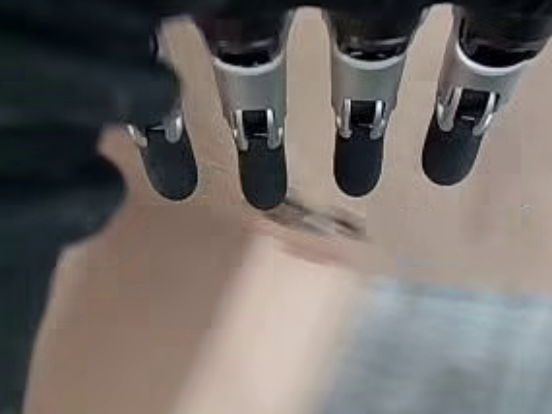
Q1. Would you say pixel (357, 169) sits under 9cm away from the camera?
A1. Nope.

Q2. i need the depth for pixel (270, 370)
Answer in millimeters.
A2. Approximately 616mm.

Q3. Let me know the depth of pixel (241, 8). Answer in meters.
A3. Approximately 0.088m.

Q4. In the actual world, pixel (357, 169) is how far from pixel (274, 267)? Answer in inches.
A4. Approximately 19.2in.

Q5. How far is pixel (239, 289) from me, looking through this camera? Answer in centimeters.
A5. Approximately 66.2cm.

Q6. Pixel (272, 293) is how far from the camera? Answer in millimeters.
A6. Approximately 651mm.

